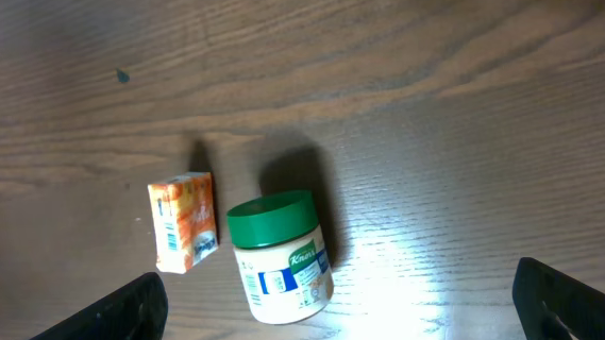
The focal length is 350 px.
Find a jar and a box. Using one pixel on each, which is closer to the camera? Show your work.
Jar: pixel (273, 223), depth ≈ 23.1 cm
Box: pixel (181, 197), depth ≈ 27.5 cm
Depths: 23.1 < 27.5
Closer to the camera: jar
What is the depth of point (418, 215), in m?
0.264
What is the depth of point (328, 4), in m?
0.251
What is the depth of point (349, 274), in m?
0.290
